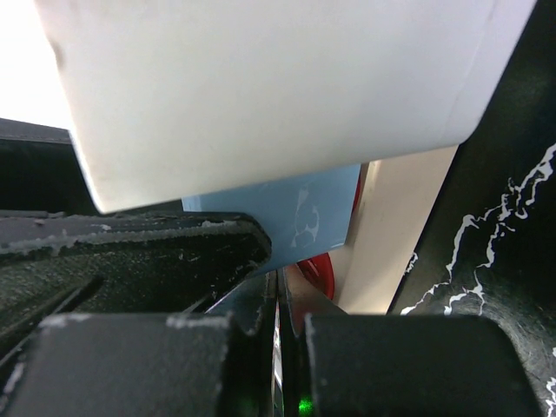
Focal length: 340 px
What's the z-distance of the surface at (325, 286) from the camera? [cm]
16.2
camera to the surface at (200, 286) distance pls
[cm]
7.5
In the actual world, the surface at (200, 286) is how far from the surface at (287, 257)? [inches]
1.3
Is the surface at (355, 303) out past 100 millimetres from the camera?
yes
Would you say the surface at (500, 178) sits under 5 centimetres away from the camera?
no
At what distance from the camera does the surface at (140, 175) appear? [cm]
5.6
